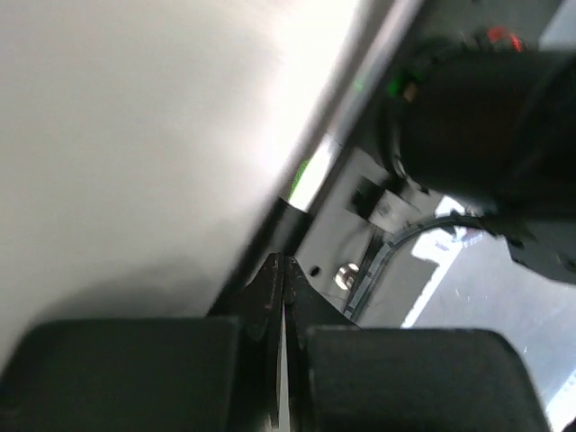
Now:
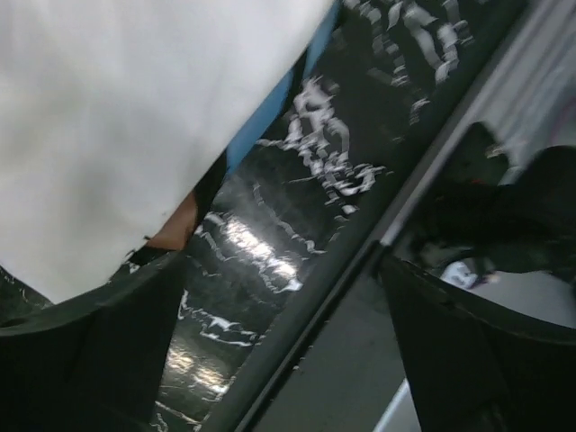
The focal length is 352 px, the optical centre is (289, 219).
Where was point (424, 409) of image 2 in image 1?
on the gripper
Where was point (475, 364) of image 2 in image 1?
on the gripper
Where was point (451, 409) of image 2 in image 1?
on the gripper
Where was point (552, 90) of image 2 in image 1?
out of view
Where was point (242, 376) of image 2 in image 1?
out of view
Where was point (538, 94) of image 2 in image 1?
out of view
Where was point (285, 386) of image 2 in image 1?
out of view
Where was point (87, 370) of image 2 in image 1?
on the gripper
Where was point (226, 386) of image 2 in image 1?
out of view
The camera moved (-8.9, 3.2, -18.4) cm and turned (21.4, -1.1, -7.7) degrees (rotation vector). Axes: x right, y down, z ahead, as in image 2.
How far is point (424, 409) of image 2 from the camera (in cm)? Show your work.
In image 1: it moves with the camera, so can't triangulate
Depth by eye: about 10.8 cm
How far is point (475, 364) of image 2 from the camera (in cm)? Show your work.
In image 1: it moves with the camera, so can't triangulate
Depth by eye: about 7.8 cm
